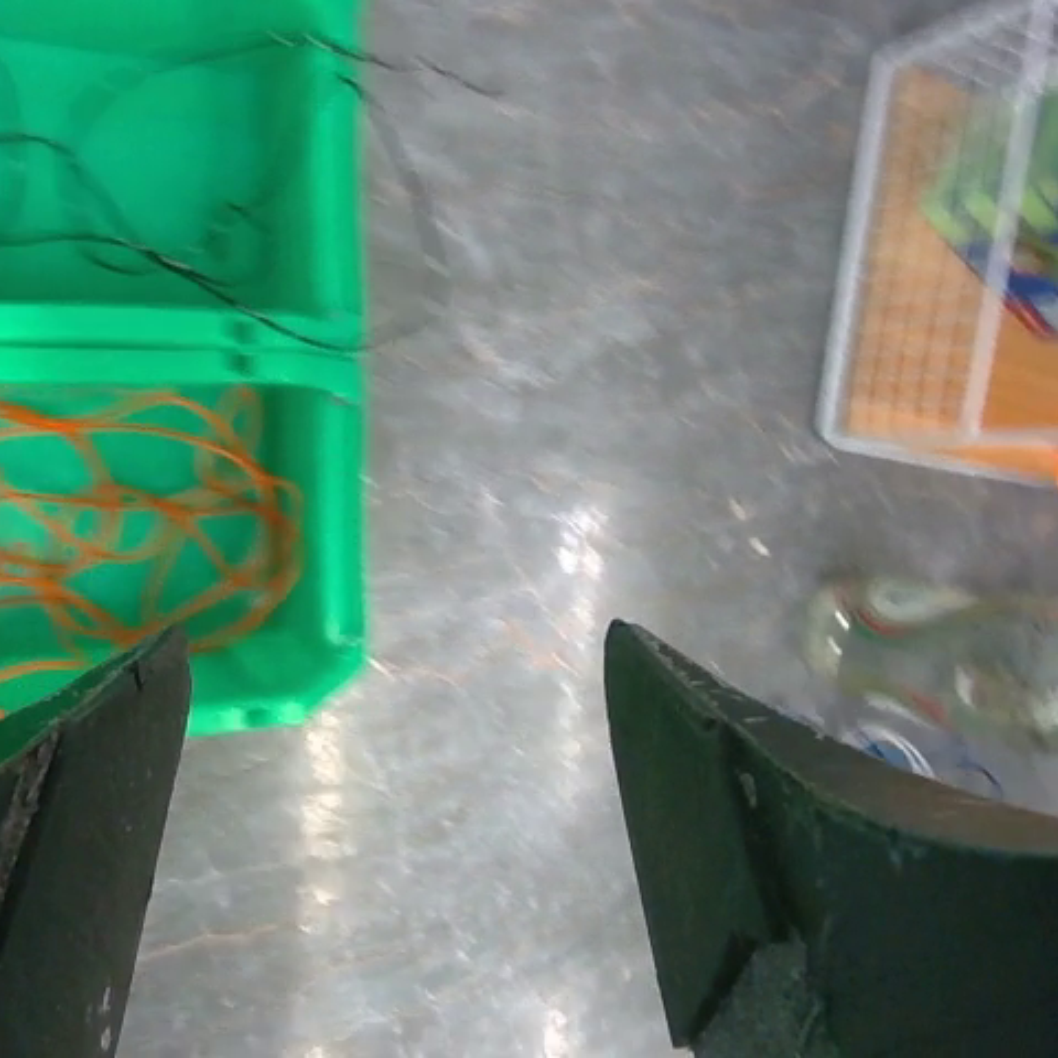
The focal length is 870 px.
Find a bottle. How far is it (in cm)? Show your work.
Position in the image: (962, 662)
Opposite edges: (945, 731), (963, 591)
Apparent size = sqrt((963 - 945)**2 + (731 - 591)**2) = 141 px
True size ~ 6.7 cm
Distance = focal length * true size / apparent size = 870 * 6.7 / 141 = 41.3 cm
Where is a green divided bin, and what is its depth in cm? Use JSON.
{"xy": [208, 131], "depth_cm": 32.0}
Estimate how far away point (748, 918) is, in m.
0.087
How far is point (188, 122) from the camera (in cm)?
31.7
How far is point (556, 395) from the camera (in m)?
0.395
